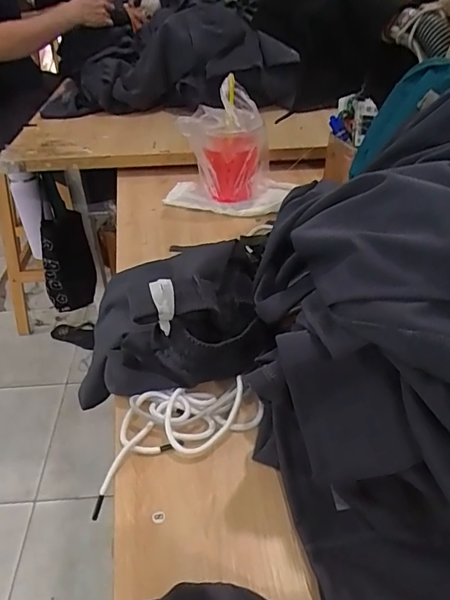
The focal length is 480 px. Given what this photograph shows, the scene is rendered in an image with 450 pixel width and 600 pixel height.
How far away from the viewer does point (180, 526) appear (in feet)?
1.40

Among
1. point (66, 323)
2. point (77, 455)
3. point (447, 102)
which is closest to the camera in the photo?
point (447, 102)

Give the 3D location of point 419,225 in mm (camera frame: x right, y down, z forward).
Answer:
(141, -54, 349)

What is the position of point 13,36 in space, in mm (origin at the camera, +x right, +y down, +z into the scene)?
(-506, -632, 1148)

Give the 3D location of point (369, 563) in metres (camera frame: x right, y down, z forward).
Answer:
(0.117, 0.213, 0.388)

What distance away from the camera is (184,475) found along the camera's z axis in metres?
0.46

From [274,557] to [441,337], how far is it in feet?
0.75

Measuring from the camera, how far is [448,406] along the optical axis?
32.5 cm

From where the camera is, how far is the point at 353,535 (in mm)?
406

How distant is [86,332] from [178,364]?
1.28m

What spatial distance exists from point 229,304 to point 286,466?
0.20 m

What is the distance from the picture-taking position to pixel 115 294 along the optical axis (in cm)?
66.4

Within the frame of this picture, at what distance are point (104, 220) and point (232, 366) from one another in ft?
2.98

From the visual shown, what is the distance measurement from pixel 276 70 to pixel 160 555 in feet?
3.25

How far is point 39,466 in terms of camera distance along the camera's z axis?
128.6 centimetres

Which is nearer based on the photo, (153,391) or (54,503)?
(153,391)

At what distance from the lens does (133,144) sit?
1.04 meters

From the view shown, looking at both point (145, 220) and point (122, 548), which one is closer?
point (122, 548)

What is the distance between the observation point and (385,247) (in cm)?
35.0

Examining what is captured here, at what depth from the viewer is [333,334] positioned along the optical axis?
363 millimetres

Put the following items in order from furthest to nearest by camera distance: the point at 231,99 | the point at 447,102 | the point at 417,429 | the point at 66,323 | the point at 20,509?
the point at 66,323, the point at 20,509, the point at 231,99, the point at 447,102, the point at 417,429

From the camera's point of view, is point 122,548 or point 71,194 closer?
point 122,548

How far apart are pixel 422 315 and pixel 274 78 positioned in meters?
0.92
